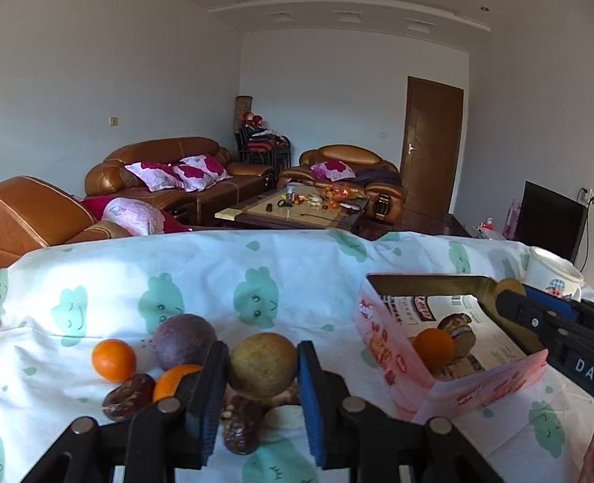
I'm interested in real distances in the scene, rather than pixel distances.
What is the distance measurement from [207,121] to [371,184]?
7.647 feet

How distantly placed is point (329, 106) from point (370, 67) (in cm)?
94.5

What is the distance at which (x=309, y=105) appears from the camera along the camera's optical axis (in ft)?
13.705

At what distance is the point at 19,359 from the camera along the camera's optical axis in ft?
0.486

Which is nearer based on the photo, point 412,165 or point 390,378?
point 390,378

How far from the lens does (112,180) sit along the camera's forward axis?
6.503 feet

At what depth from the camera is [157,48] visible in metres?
2.447

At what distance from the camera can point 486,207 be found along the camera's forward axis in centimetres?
301.8

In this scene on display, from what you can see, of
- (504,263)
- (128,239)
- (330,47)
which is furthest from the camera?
(330,47)

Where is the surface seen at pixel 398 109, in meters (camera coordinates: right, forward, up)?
(1.581, 3.919, 2.022)

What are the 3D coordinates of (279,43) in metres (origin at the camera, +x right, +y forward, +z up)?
(-0.166, 3.924, 3.222)

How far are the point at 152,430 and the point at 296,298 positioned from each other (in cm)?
23.5

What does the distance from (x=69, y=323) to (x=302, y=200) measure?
196.4 centimetres

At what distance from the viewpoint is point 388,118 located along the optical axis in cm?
399.8

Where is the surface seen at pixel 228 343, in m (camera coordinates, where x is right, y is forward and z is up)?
(-0.057, 0.230, -0.086)

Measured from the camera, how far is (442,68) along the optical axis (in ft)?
11.504

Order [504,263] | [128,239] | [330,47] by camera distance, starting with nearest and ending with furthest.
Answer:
[128,239]
[504,263]
[330,47]

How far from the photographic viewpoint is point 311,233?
0.326 metres

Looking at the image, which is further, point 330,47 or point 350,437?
point 330,47

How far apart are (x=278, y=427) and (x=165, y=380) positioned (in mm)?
80

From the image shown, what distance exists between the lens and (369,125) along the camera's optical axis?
408.7 cm

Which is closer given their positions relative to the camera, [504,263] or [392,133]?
[504,263]

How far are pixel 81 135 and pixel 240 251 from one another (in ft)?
8.399
